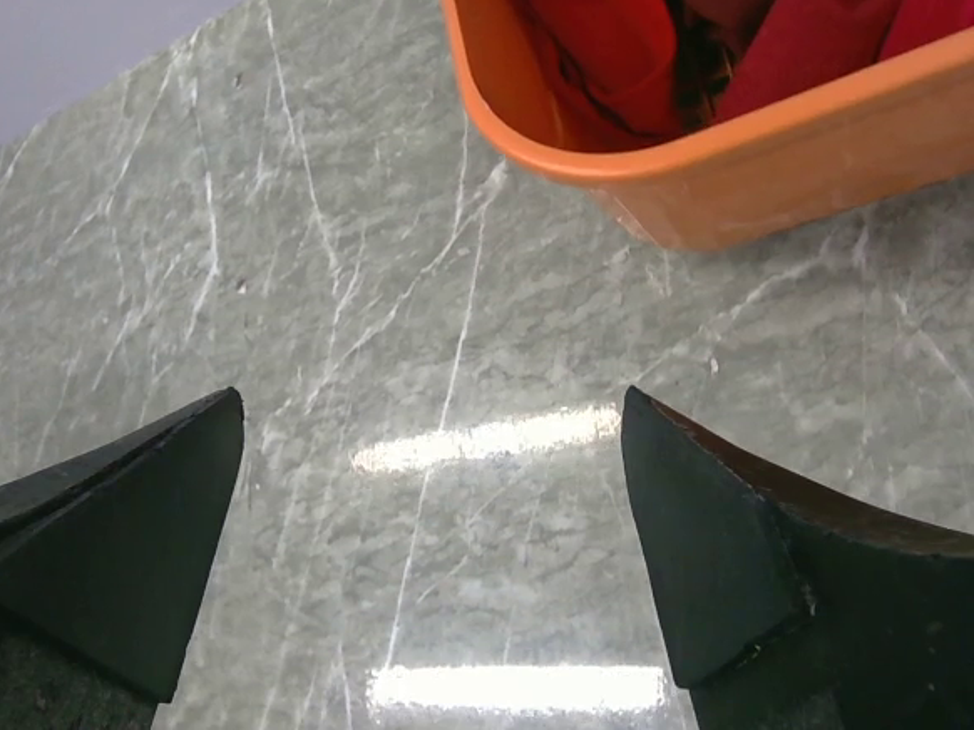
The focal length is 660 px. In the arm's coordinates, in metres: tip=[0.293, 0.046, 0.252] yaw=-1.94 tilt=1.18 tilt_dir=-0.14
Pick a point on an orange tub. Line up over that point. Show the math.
Orange tub: at (886, 131)
Spot straight below the gripper: (667, 455)
Gap right in the image ≈ 0.107 m
Gap up in the image ≈ 0.099 m
Image right, in the arm's axes = (cos(yaw), sin(yaw)) = (cos(-1.94), sin(-1.94)) = (-0.361, -0.933)
Image up, in the arm's axes = (-sin(yaw), cos(yaw)) = (0.933, -0.361)
Move = gap right × image right + gap up × image up = 0.107 × (-0.361, -0.933) + 0.099 × (0.933, -0.361) = (0.054, -0.136) m
Goal = tip + move = (0.293, 0.046) + (0.054, -0.136) = (0.347, -0.090) m
Distance to move = √(0.054² + (-0.136)²) = 0.146 m
Lined up to begin with (within 0.02 m)? 0.146 ≥ 0.02, so no
